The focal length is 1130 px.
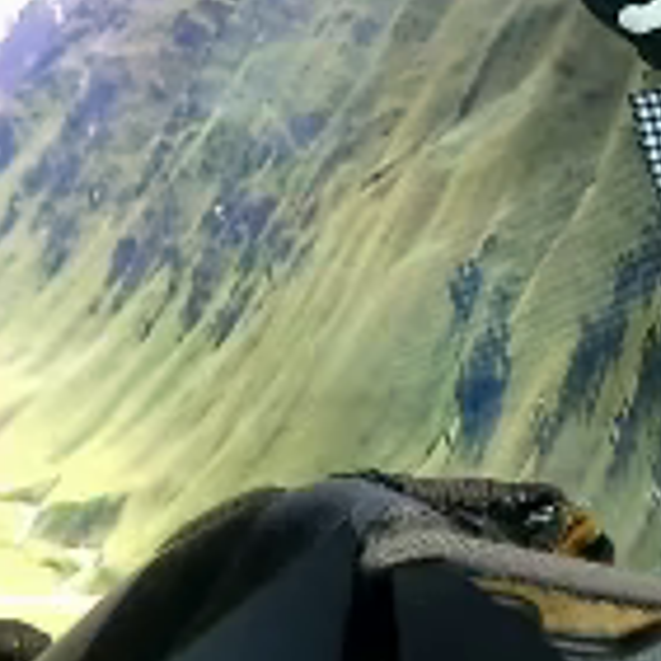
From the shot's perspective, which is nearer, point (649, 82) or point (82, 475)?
point (82, 475)

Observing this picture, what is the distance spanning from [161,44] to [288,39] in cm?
7.9

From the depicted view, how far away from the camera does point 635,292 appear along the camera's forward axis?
0.716 m

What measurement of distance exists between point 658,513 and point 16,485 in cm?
39.6

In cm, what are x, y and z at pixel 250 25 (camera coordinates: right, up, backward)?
(-4.0, 15.3, -57.1)

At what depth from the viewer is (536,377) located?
0.631 m

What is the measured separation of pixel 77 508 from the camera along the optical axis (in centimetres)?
44.2

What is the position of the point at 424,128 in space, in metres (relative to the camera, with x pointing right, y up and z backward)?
(0.052, 0.112, -0.631)

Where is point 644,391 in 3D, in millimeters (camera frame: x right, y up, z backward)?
(194, -38, -691)

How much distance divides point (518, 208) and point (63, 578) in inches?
14.03

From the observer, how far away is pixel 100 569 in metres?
0.440

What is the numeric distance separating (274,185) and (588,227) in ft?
0.786

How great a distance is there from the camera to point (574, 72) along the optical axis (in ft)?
2.436

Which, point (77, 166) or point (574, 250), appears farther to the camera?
point (574, 250)

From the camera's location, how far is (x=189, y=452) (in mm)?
479

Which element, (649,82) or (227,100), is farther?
(649,82)

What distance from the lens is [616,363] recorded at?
2.237 ft

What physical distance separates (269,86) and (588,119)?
262mm

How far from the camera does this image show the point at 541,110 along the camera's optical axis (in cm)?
70.6

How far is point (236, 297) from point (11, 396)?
120 millimetres

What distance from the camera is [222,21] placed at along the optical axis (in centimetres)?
56.1
